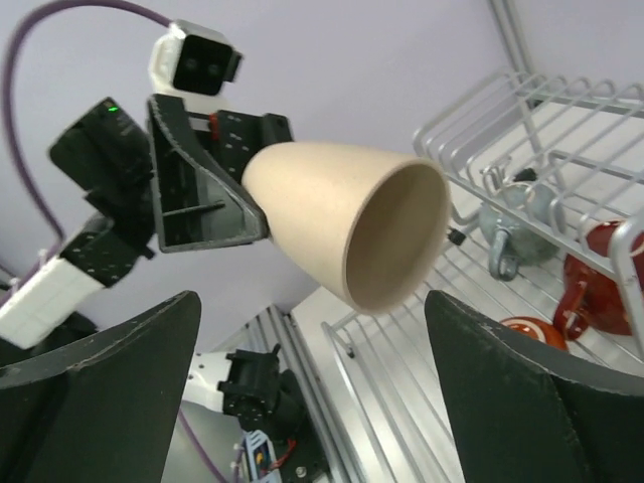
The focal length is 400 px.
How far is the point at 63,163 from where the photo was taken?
0.301 m

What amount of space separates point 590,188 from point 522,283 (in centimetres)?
19.5

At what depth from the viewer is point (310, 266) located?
183 millimetres

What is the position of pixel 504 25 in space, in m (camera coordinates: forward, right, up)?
(0.759, 0.356, 0.427)

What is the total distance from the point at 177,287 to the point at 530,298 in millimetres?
625

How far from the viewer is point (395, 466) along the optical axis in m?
0.467

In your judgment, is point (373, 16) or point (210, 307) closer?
point (373, 16)

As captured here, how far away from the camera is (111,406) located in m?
0.085

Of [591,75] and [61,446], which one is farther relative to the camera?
[591,75]

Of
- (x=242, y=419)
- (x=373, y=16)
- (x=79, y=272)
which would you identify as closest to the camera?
(x=79, y=272)

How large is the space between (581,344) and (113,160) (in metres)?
0.470

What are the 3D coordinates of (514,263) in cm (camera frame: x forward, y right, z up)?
(48.0, 23.6, -2.2)

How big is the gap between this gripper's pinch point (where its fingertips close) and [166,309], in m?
0.053

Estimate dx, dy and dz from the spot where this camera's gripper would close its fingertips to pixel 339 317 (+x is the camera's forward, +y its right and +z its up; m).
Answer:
(0.561, 0.036, -0.110)

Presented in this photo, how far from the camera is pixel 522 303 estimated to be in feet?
1.669

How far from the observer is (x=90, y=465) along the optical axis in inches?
3.09

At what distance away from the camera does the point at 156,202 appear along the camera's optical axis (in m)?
0.244

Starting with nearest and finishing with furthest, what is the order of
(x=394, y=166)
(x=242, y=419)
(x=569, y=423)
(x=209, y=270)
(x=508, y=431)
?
(x=569, y=423) < (x=508, y=431) < (x=394, y=166) < (x=242, y=419) < (x=209, y=270)

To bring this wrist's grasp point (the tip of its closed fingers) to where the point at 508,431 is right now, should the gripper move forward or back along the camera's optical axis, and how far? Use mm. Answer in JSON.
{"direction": "back", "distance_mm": 62}

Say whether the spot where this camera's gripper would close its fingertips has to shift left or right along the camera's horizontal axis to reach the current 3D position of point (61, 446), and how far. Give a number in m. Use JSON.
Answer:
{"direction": "left", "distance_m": 0.043}

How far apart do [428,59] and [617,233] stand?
621 mm

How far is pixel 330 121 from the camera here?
2.449 ft

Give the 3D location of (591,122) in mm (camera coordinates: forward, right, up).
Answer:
(681, 471, 214)

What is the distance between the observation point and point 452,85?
2.592ft

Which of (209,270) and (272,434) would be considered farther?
(209,270)

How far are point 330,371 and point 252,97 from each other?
48.6 cm

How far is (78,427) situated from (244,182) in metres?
0.172
